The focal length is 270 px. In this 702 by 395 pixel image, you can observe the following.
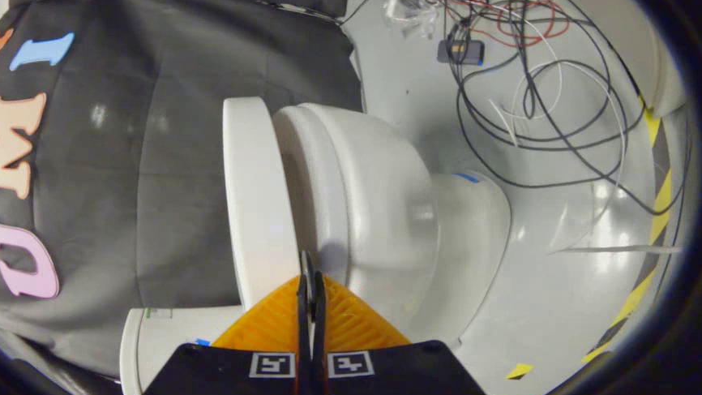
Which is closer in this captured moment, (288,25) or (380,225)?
(380,225)

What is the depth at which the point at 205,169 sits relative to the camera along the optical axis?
0.621 m

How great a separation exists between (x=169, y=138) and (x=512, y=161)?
79.7 centimetres

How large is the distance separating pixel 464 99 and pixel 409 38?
0.980 ft

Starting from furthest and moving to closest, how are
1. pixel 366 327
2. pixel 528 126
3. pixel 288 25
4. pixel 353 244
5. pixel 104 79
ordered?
pixel 288 25 > pixel 104 79 > pixel 528 126 > pixel 353 244 > pixel 366 327

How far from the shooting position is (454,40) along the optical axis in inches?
18.33

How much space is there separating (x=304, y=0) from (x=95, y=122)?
0.982 metres

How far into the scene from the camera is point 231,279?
2.101ft

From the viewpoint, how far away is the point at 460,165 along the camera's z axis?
521 millimetres

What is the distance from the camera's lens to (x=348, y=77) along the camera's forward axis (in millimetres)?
840

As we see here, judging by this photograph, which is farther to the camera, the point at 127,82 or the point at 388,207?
the point at 127,82

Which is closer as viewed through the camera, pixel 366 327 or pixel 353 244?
pixel 366 327

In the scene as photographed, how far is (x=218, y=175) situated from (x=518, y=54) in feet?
2.526

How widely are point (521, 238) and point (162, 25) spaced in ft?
3.851

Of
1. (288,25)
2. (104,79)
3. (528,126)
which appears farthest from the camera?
(288,25)

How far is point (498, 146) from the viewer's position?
1.431 ft

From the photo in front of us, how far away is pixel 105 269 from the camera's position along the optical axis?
455mm

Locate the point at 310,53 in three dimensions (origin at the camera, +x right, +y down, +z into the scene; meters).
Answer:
(-0.123, -0.567, 0.779)

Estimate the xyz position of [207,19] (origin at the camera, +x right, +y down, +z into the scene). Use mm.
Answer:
(-466, -692, 601)

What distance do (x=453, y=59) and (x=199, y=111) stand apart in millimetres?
670

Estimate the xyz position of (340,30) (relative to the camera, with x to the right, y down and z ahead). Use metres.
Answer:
(-0.019, -0.761, 0.865)

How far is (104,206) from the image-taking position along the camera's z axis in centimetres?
46.9

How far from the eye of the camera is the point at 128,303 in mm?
477
